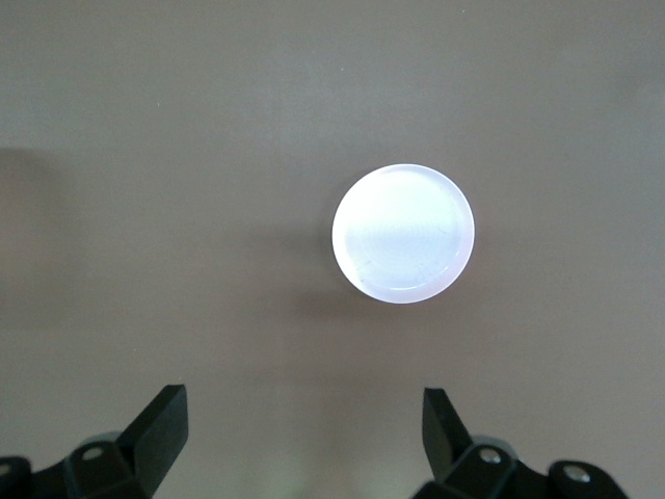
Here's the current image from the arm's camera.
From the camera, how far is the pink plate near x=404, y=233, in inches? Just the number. 20.9
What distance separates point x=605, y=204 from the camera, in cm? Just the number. 52.3
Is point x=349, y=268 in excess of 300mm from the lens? Yes
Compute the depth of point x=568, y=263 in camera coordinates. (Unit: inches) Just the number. 21.3
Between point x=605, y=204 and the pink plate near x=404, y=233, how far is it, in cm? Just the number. 26.6
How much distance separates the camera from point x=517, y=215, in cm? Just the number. 53.0
